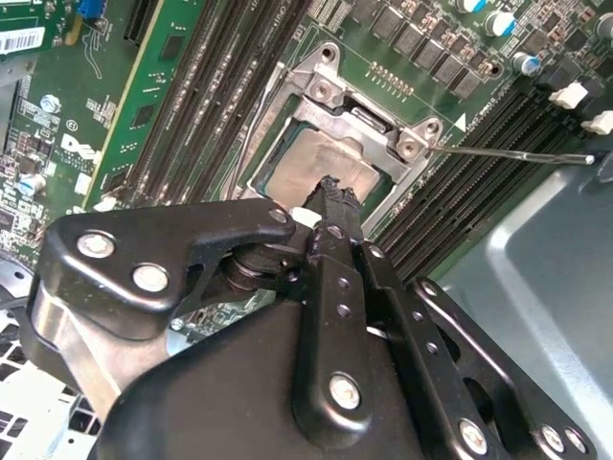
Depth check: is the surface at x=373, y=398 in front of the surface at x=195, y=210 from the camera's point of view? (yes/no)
Yes.

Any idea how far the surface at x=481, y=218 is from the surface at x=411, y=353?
The real-world distance between the surface at x=481, y=218 and the surface at x=411, y=353 is approximately 13.4 cm.

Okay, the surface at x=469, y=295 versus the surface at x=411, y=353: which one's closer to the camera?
Of the surface at x=469, y=295 and the surface at x=411, y=353, the one in front from the camera's view is the surface at x=411, y=353.

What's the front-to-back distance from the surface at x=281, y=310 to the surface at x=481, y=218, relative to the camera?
Seen from the camera, the surface at x=481, y=218 lies further off than the surface at x=281, y=310 by about 10.9 cm.

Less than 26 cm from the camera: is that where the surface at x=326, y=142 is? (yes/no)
Yes.

